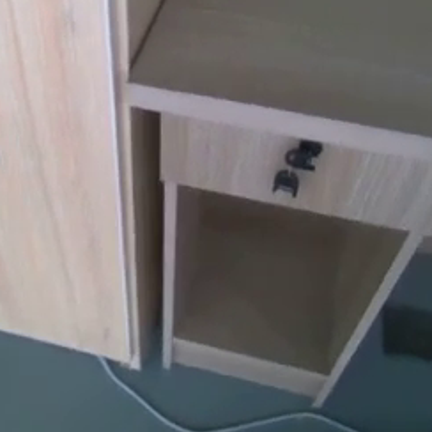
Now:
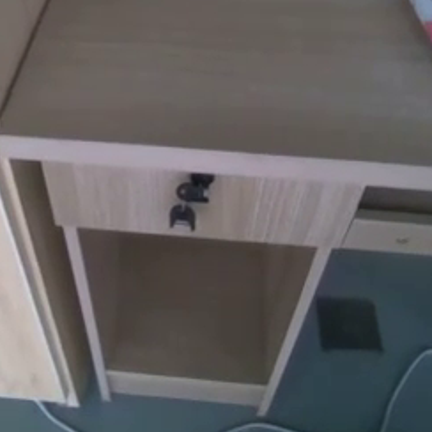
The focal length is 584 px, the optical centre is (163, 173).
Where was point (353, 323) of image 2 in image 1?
[420, 333]
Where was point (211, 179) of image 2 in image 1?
[320, 148]
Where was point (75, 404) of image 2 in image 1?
[137, 367]
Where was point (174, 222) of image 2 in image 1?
[277, 187]
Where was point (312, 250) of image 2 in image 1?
[404, 234]
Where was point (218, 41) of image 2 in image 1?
[337, 23]
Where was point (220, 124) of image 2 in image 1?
[335, 97]
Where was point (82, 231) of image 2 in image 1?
[182, 189]
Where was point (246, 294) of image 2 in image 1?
[316, 286]
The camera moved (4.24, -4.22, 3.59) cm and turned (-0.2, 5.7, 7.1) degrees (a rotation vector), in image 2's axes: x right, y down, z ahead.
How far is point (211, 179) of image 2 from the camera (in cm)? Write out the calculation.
Match in image 1: (320, 148)
Lens distortion: small
Without the rotation = (320, 148) rotated by (0.2, -5.7, -7.1) degrees = (255, 131)
Shift in y = 131 - 179 = -48 px
Pixels from centre = 131 - 173 = -42 px
Depth = (focal length * move down - pixels from centre * move ahead) / shift = (584 * (-4.22) - (-42) * 3.59) / (-48) = (-2464.48 - (-150.78)) / (-48) = -2313.7 / (-48) = 48.2 cm
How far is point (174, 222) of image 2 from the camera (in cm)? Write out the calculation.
Match in image 1: (277, 187)
Lens distortion: small
Without the rotation = (277, 187) rotated by (0.2, -5.7, -7.1) degrees = (218, 174)
Shift in y = 174 - 222 = -48 px
Pixels from centre = 174 - 173 = 1 px
Depth = (focal length * move down - pixels from centre * move ahead) / shift = (584 * (-4.22) - 1 * 3.59) / (-48) = (-2464.48 - 3.59) / (-48) = -2468.07 / (-48) = 51.4 cm
